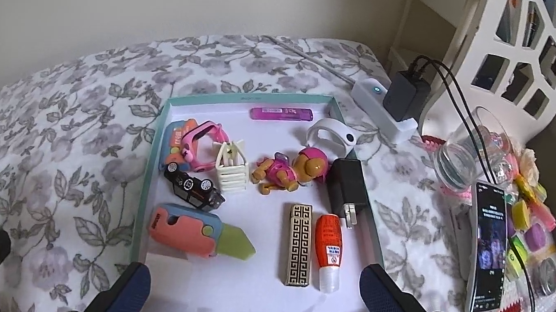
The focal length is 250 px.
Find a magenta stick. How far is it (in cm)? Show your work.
Location: (281, 113)
Edge pixels: (249, 113), (313, 115)
Span in pixels = sqrt((313 - 249)**2 + (115 - 113)**2) = 64 px
Actual span ~ 8.6 cm
Distance = focal length * actual span / span in pixels = 250 * 8.6 / 64 = 33.6 cm
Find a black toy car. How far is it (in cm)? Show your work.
Location: (194, 189)
Edge pixels: (184, 201), (198, 178)
Span in pixels = sqrt((198 - 184)**2 + (201 - 178)**2) = 27 px
Actual span ~ 2.6 cm
Distance = focal length * actual span / span in pixels = 250 * 2.6 / 27 = 24.1 cm
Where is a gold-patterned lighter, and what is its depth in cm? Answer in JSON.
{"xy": [297, 244], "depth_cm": 22.8}
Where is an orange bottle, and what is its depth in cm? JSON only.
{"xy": [329, 250], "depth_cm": 21.9}
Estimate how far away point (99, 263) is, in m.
0.230
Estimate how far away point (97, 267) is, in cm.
22.7
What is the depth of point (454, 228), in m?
0.253
